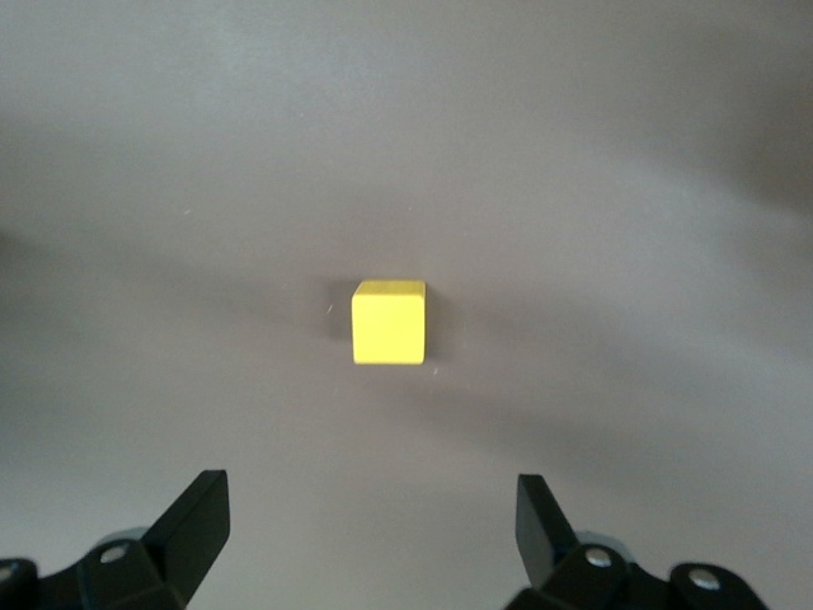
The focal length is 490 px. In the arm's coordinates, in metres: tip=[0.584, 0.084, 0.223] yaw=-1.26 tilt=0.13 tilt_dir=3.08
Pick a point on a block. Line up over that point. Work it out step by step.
Block: at (388, 308)
Where the gripper would land: (403, 333)
Gap right in the picture: about -0.010 m
Gap up in the picture: about 0.018 m
Picture right, in the arm's axes = (cos(yaw), sin(yaw)) = (cos(-1.26), sin(-1.26)) = (0.306, -0.952)
Picture up, in the arm's axes = (-sin(yaw), cos(yaw)) = (0.952, 0.306)
Move = gap right * picture right + gap up * picture up = -0.010 * (0.306, -0.952) + 0.018 * (0.952, 0.306) = (0.014, 0.015) m
Target = tip + move = (0.584, 0.084) + (0.014, 0.015) = (0.598, 0.099) m
Length of the move = sqrt(0.014^2 + 0.015^2) = 0.021 m
Lined up before moving (within 0.02 m)? 0.021 >= 0.02, so no
